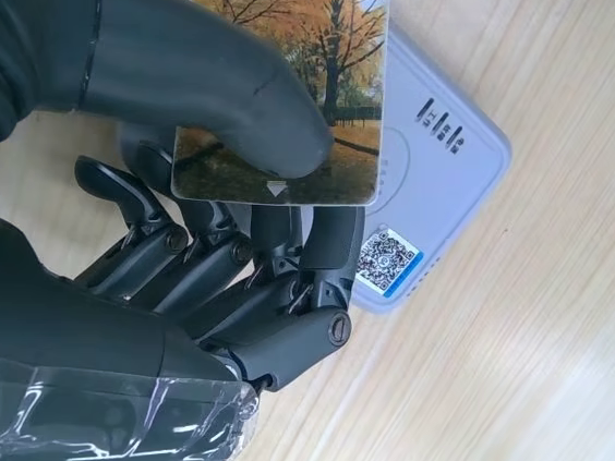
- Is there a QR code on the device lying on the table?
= Yes, the device has a QR code on it.
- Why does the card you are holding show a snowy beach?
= It doesn't; it shows autumn trees.
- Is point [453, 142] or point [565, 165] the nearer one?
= point [453, 142]
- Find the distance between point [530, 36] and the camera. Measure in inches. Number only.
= 6.2
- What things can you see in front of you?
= I can see black robotic fingers, a card with a picture of autumn trees, and a pale device with a QR code sticker on a light wooden surface.
